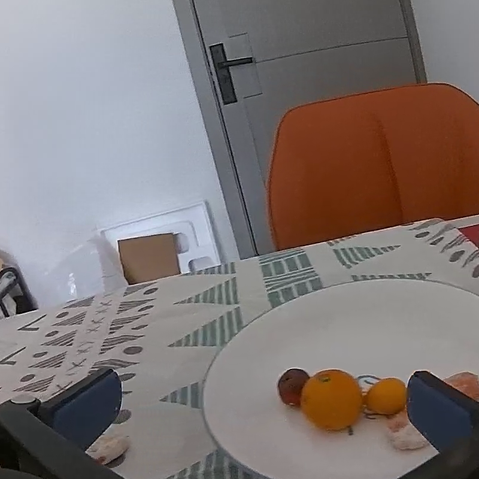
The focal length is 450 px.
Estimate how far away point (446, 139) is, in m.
0.74
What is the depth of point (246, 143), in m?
1.66
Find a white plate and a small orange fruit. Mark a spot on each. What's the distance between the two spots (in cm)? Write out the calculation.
White plate: at (379, 329), depth ≈ 33.0 cm
Small orange fruit: at (333, 393), depth ≈ 25.2 cm
Offset across the image ≈ 5.5 cm
Depth offset = 33.0 - 25.2 = 7.8 cm
Straight-line distance = sqrt(offset across the image^2 + depth offset^2) = sqrt(5.5^2 + 7.8^2) = 9.5 cm
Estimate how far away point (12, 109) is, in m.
1.57
